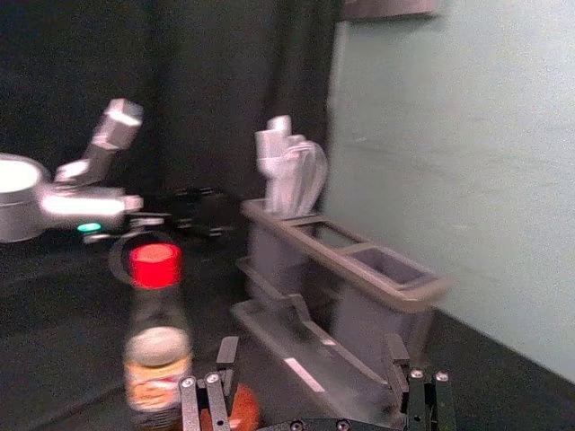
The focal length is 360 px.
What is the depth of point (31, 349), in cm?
38.3
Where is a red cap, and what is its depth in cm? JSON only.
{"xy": [154, 262], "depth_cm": 24.2}
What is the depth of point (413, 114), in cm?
83.8
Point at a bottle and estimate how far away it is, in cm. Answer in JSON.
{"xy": [158, 345], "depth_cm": 25.7}
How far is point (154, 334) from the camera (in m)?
0.256
